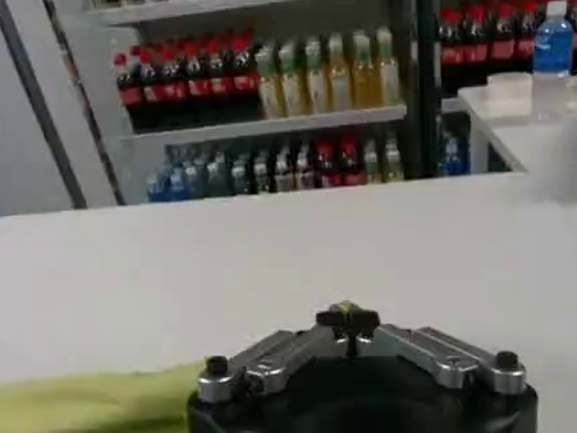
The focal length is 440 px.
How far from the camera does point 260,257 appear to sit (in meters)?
0.508

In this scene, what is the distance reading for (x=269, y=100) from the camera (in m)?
1.306

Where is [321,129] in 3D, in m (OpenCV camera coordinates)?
(0.118, -0.297, 1.498)

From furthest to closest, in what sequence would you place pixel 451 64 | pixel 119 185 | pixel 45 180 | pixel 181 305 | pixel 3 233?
pixel 45 180 → pixel 119 185 → pixel 451 64 → pixel 3 233 → pixel 181 305

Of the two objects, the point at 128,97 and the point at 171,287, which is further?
the point at 128,97

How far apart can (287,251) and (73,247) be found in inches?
12.29

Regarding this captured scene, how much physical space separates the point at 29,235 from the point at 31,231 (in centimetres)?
1.1

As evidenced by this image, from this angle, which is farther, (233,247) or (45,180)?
(45,180)

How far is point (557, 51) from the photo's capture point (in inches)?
27.99

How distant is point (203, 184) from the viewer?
1434 mm

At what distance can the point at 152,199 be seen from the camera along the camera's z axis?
1478 millimetres

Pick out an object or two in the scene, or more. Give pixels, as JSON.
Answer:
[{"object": "green cloth", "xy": [52, 412]}]

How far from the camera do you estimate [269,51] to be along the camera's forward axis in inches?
51.63

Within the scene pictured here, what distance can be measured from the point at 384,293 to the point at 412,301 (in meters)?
0.029

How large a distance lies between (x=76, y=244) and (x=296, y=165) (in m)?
0.851

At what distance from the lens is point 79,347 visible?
432mm

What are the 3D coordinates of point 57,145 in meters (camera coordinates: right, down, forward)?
(-1.063, -0.327, 2.137)

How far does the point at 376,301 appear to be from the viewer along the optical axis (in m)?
0.401
